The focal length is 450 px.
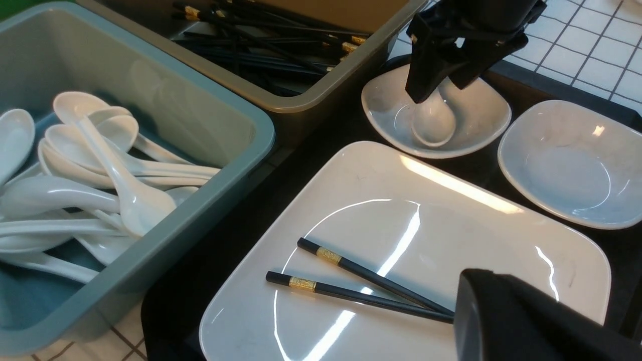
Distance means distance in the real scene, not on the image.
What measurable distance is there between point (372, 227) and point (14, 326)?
265 mm

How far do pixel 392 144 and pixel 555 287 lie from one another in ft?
0.565

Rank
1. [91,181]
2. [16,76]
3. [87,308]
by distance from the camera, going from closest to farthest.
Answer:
[87,308] → [91,181] → [16,76]

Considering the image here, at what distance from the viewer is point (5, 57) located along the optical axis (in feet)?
1.388

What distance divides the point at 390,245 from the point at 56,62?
0.378 m

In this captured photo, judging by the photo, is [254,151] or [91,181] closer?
[254,151]

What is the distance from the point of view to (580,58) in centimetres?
51.0

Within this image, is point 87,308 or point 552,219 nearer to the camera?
point 87,308

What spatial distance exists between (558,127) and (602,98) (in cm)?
8.8

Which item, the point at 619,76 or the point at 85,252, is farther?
the point at 619,76

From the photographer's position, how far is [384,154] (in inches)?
15.73

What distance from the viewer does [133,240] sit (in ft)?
1.144

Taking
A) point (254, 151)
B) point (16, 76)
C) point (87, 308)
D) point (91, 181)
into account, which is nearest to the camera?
point (87, 308)

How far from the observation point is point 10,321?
310 millimetres

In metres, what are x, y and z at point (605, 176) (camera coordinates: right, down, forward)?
(0.249, -0.009, 0.402)

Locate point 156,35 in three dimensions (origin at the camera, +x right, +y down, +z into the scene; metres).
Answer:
(-0.148, -0.134, 0.405)

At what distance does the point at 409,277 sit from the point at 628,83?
0.341 meters

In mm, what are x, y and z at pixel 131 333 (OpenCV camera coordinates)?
(-139, 106, 329)

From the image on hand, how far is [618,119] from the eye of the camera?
425mm

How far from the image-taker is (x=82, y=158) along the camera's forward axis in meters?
0.381

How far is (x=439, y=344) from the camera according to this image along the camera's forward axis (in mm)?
313

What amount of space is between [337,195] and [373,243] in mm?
53

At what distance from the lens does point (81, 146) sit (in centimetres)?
38.6
